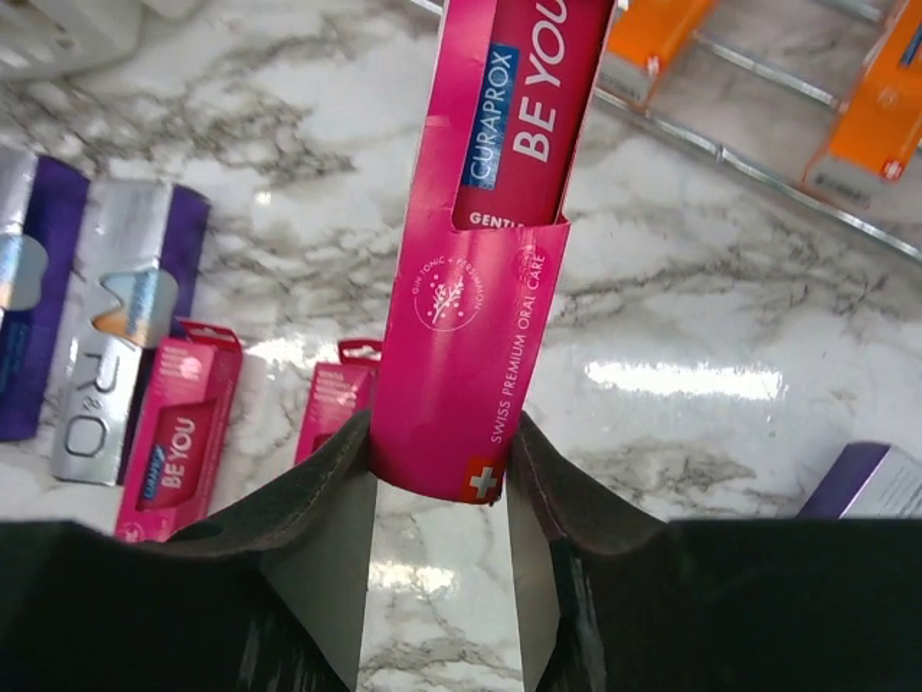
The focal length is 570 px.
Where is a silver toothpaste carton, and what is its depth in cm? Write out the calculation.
Pixel: (146, 224)
Edge pixels: (98, 482), (153, 182)
Size in the image = sqrt((153 - 98)**2 + (482 - 182)**2) = 305 px
Real size ~ 18.3 cm
Depth = focal length * real size / size in the image = 570 * 18.3 / 305 = 34.2 cm
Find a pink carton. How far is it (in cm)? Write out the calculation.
Pixel: (516, 68)
Edge pixels: (405, 225), (563, 257)
Size in the image = sqrt((563 - 405)**2 + (257 - 225)**2) = 161 px
Real size ~ 3.5 cm
Depth = focal length * real size / size in the image = 570 * 3.5 / 161 = 12.4 cm
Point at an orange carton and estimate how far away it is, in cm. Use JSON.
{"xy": [651, 29], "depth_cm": 29.6}
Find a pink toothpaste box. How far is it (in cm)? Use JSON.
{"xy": [343, 385], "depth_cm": 32.0}
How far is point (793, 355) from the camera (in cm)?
32.5
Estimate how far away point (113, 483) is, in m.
0.32
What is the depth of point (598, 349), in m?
0.34
